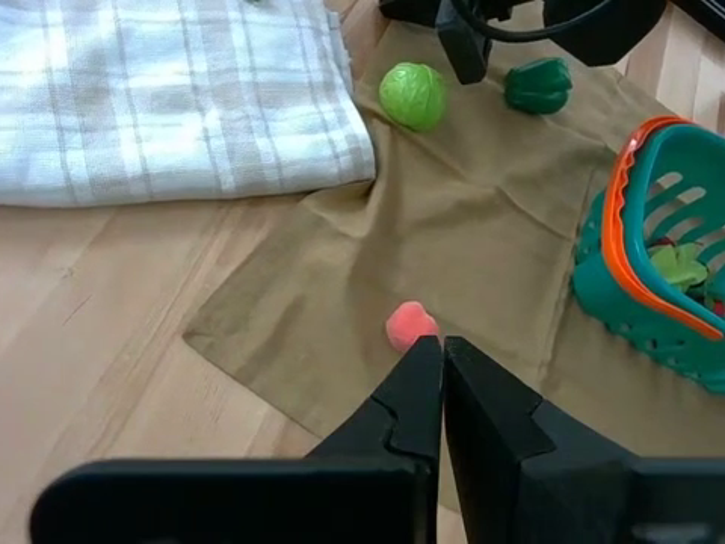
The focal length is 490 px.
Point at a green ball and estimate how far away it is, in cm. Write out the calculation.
Pixel: (413, 85)
Endpoints: (382, 79), (443, 110)
Span in pixels = √((443 - 382)² + (110 - 79)²) = 68 px
Physical span ≈ 5.0 cm
Depth = focal length × physical span / span in pixels = 490 × 5.0 / 68 = 36.0 cm
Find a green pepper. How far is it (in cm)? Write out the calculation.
Pixel: (538, 80)
Endpoints: (505, 86), (571, 86)
Span in pixels = 571 - 505 = 66 px
Physical span ≈ 5.6 cm
Depth = focal length × physical span / span in pixels = 490 × 5.6 / 66 = 41.6 cm
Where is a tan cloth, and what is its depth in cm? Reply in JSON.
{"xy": [450, 236], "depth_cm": 37.1}
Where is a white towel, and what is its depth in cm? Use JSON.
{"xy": [101, 100], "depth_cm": 28.6}
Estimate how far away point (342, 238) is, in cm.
32.3
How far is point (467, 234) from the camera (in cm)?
37.7
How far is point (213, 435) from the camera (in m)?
0.273
